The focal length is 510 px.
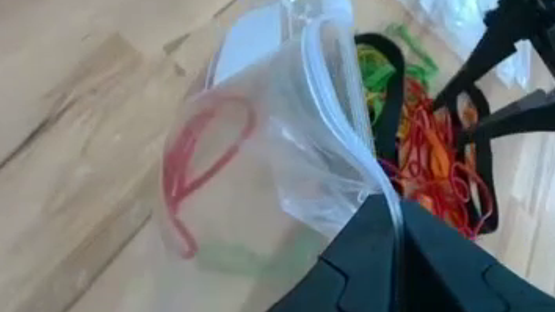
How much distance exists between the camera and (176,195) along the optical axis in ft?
0.976

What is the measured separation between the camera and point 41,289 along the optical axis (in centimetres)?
25.1

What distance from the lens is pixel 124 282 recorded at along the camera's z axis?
270mm

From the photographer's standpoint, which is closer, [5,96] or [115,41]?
[5,96]

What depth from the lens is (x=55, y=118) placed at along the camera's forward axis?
27.6 cm

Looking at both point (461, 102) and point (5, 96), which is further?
point (461, 102)

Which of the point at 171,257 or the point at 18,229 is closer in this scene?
the point at 18,229

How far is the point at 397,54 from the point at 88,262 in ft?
0.892

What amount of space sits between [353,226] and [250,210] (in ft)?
0.769

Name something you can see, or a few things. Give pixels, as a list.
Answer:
- clear bag (292, 108)

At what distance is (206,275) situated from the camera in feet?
0.958

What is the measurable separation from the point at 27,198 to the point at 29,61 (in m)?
0.072

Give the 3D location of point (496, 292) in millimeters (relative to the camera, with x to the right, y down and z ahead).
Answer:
(28, 18, 63)

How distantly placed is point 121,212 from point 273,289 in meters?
0.098

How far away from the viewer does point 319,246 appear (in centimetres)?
33.6

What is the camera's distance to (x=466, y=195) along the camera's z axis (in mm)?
414

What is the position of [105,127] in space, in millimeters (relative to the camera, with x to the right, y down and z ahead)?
(-91, -16, 288)

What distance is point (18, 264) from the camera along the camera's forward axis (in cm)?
24.9
